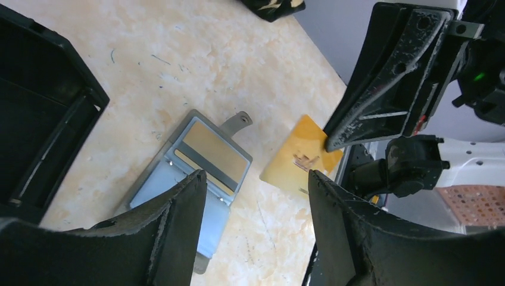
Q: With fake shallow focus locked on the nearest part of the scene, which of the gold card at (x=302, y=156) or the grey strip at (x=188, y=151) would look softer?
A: the grey strip
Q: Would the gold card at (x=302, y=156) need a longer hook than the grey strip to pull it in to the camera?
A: no
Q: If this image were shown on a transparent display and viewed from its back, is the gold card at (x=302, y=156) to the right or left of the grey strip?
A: left
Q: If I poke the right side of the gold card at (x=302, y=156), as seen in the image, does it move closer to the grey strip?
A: yes
